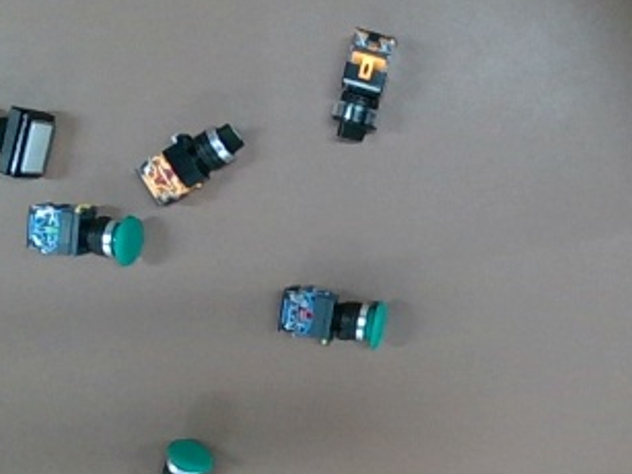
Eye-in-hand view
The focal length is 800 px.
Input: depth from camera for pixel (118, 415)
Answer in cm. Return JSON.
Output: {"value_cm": 66.9}
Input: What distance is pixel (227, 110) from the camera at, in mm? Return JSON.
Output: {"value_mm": 627}
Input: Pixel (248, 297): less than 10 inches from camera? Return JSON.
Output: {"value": false}
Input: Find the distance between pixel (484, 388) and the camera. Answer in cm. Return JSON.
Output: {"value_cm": 62.3}
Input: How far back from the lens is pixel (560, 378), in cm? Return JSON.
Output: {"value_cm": 61.3}
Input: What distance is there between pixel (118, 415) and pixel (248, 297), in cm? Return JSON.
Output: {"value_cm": 15.0}
